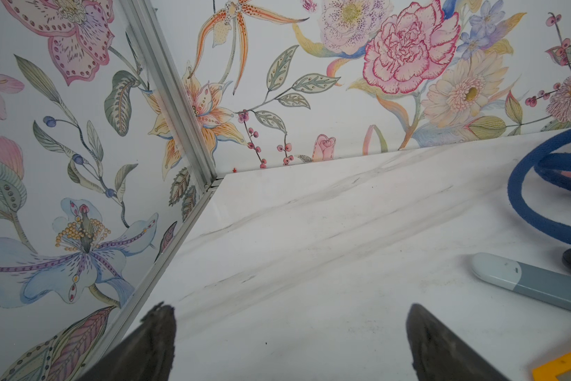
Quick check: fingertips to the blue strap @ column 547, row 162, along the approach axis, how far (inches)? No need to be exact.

I'd say 7 in.

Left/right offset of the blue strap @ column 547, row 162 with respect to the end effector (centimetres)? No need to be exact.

Roughly 27 cm to the right.

